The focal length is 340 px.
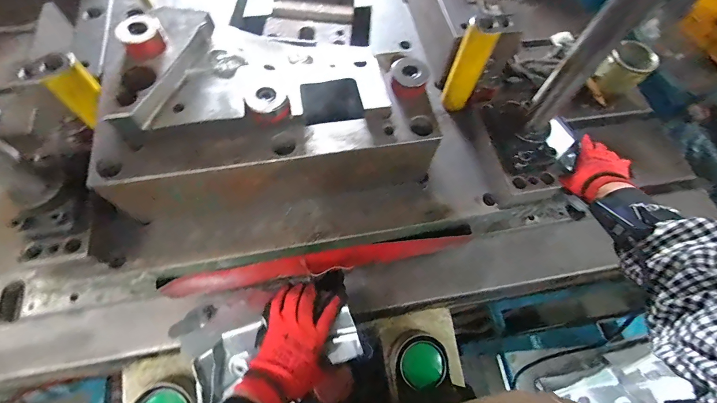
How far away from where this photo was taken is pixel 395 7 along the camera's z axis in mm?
638

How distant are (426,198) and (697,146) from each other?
152.5cm

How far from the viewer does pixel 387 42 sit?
624 millimetres

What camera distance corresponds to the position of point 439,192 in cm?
47.4

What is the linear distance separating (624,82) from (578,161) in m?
0.261

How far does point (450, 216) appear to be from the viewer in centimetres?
46.5

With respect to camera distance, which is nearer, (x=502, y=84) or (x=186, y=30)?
(x=186, y=30)

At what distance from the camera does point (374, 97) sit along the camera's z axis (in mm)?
392

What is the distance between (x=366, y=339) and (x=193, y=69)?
1.441ft

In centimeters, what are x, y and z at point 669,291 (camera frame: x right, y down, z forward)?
(29.8, 8.7, 32.7)

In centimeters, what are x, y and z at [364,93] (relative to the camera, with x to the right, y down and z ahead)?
(0.7, -12.4, 39.3)

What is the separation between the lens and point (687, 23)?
64.46 inches

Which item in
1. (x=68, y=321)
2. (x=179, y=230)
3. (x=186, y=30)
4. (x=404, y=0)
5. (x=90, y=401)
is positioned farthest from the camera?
(x=90, y=401)

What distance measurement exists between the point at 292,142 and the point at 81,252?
261mm

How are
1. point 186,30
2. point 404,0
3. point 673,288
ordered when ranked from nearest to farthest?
point 673,288, point 186,30, point 404,0

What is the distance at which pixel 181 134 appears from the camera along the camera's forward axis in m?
0.356

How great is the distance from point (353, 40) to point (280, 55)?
284 millimetres

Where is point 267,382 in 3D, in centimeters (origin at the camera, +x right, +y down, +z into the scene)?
(-10.1, 20.0, 37.8)

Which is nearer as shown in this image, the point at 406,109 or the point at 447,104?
the point at 406,109

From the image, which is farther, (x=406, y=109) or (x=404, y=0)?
(x=404, y=0)

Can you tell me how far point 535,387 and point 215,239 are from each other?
84.7 cm

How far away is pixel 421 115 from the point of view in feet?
1.322

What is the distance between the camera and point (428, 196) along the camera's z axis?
0.470m
